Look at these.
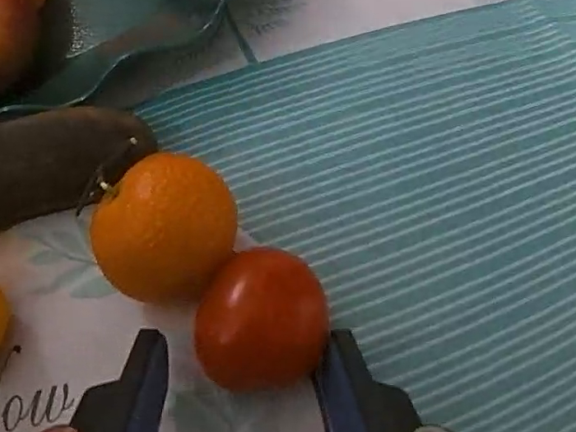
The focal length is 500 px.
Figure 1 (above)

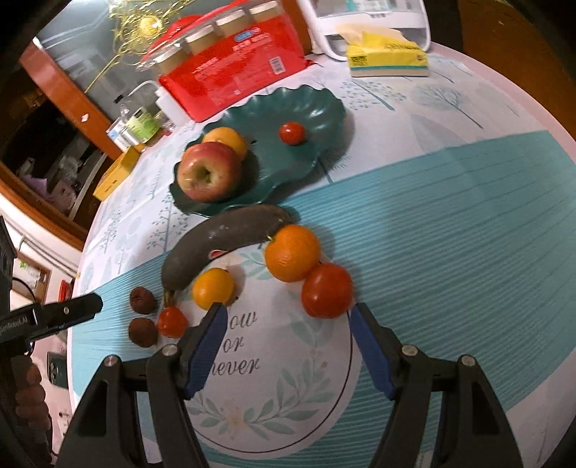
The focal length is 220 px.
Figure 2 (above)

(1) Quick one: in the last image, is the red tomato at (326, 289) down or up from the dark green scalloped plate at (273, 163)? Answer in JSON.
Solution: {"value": "down"}
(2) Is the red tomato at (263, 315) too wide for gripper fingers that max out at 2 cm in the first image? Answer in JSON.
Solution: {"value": true}
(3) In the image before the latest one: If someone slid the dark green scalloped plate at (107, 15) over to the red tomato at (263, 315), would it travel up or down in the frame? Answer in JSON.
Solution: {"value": "down"}
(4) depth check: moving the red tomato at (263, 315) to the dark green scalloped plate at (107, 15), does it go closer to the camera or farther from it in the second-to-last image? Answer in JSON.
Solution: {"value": "farther"}
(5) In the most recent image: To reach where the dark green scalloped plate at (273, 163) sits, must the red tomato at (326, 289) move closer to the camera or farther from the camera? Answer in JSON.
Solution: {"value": "farther"}
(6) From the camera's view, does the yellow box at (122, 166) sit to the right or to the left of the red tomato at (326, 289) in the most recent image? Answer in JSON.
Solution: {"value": "left"}
